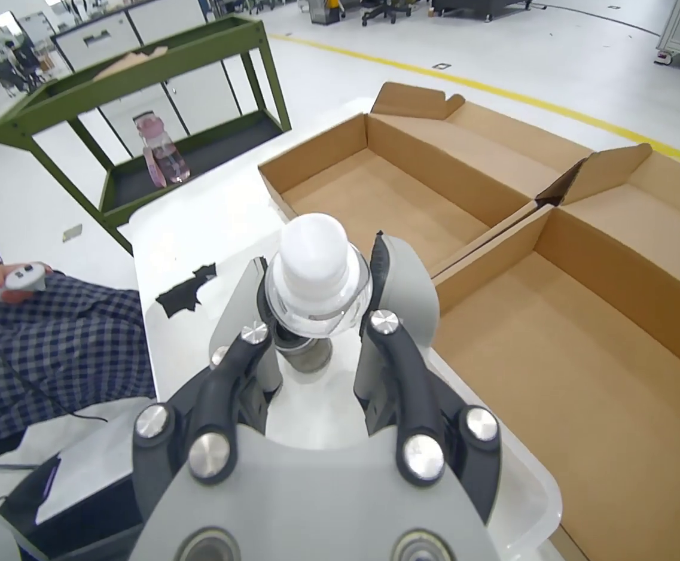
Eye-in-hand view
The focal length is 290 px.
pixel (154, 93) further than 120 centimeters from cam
yes

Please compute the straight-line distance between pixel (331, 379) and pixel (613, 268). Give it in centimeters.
around 30.3 centimeters

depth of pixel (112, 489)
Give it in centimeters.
around 49.6 centimeters

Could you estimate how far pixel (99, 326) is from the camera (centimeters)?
around 50.4 centimeters

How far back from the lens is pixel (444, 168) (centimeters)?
around 38.9 centimeters

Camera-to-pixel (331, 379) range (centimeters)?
around 30.7 centimeters

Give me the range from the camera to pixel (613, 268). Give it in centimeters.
around 27.0 centimeters

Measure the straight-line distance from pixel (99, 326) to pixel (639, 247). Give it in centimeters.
around 77.6 centimeters

